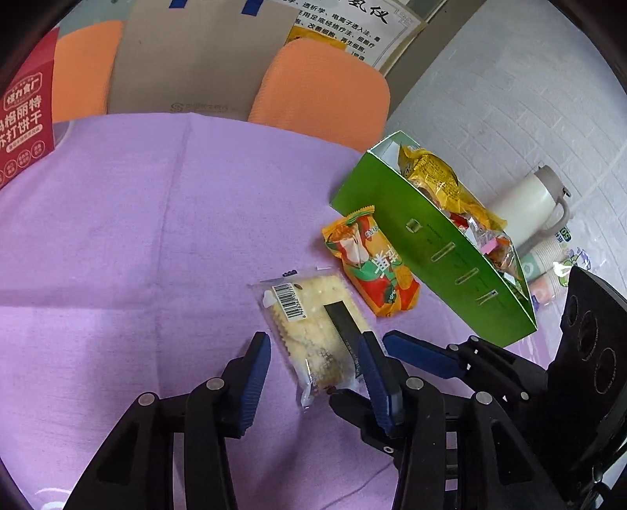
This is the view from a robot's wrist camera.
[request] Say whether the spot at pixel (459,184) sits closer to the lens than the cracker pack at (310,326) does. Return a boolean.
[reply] False
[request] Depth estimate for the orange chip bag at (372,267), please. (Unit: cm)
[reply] 17.4 cm
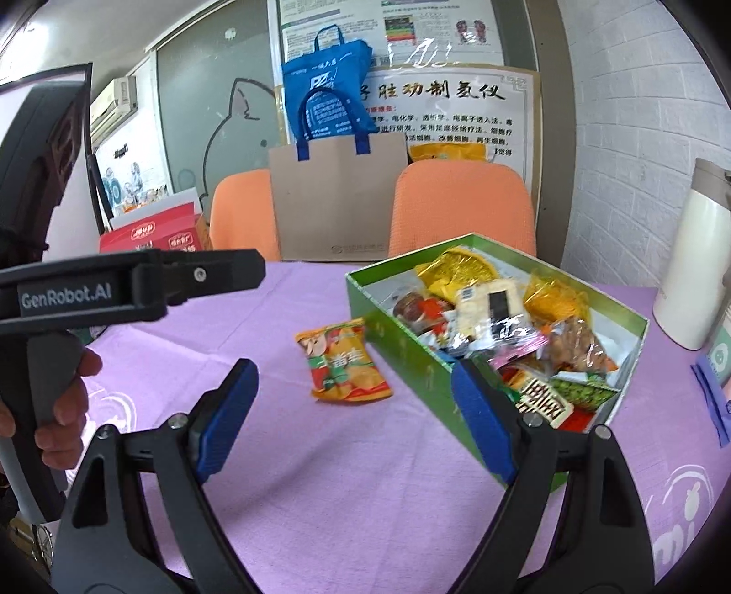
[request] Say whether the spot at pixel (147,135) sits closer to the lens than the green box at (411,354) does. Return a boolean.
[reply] False
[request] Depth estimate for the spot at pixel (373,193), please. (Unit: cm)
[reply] 75.7 cm
